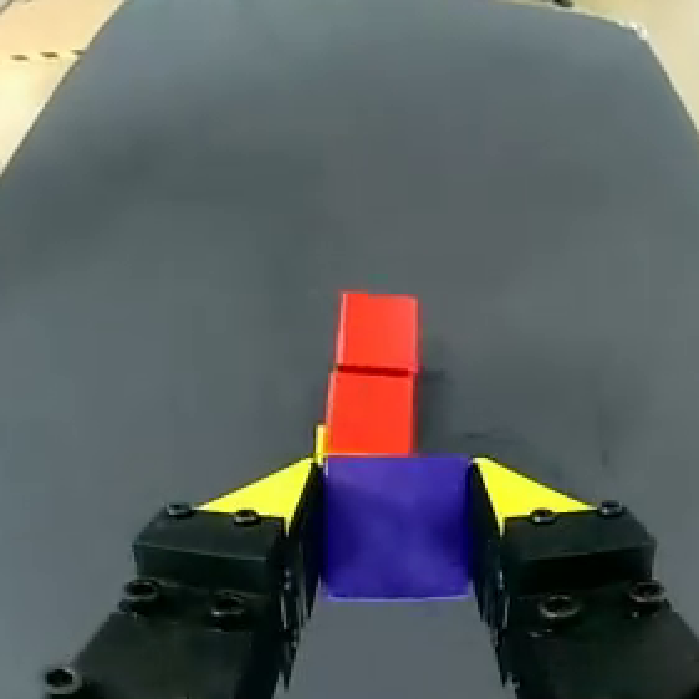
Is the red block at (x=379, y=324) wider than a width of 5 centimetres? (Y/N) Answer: N.
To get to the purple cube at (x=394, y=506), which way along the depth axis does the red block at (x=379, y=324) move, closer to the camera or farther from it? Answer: Closer.
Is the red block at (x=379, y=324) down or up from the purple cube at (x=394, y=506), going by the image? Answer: Up.
